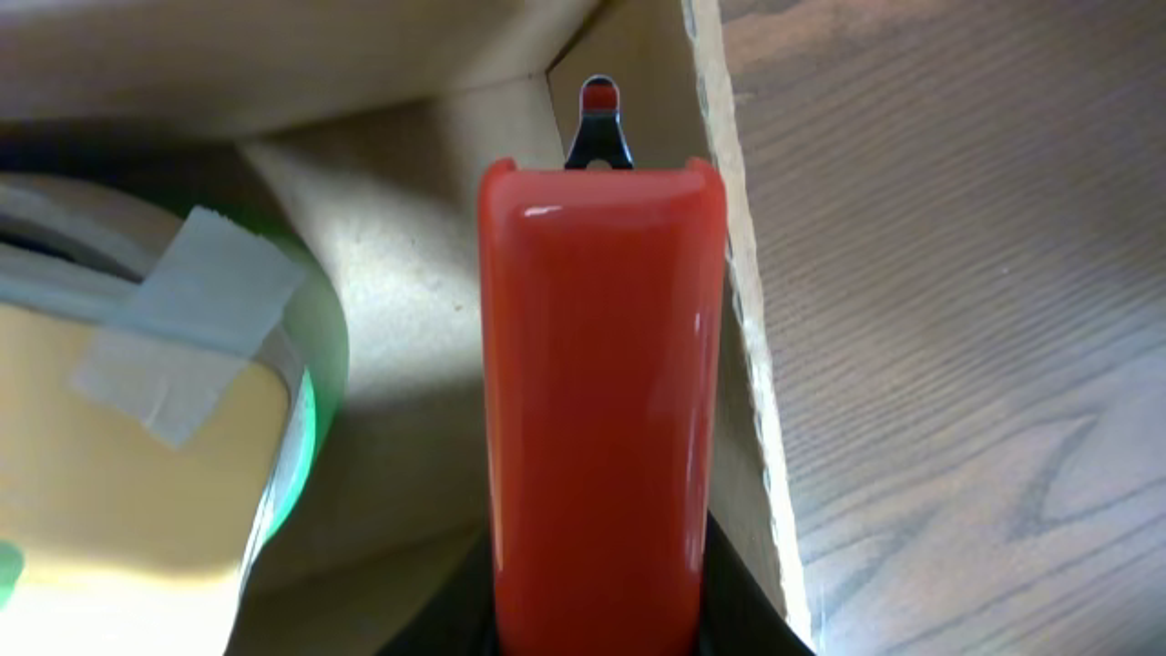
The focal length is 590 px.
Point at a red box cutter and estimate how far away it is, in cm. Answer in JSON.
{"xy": [602, 239], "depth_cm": 5.3}
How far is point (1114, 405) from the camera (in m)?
0.251
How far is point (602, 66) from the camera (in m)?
0.118
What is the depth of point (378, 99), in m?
0.147
